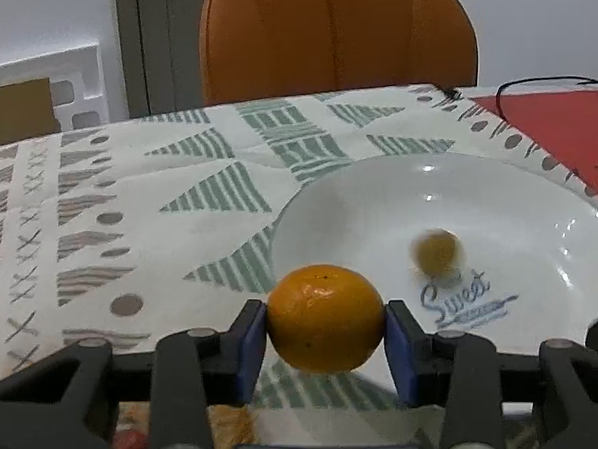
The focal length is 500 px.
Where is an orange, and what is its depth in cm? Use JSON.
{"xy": [323, 313], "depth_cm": 13.5}
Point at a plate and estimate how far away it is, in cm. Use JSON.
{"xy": [545, 264], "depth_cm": 28.1}
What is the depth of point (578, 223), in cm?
28.3
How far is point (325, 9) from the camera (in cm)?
75.9
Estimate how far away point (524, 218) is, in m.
0.305
